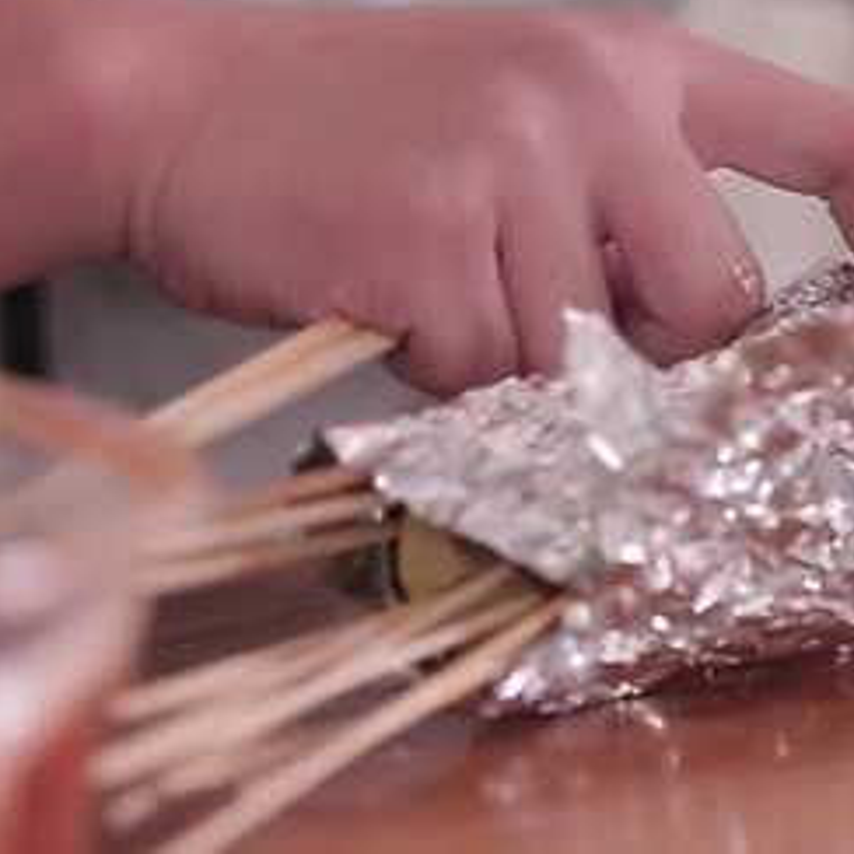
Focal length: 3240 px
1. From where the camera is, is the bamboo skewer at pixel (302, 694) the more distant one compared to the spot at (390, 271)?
Nope.
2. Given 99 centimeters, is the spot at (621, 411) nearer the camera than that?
Yep.
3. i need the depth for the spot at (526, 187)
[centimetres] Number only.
68.3
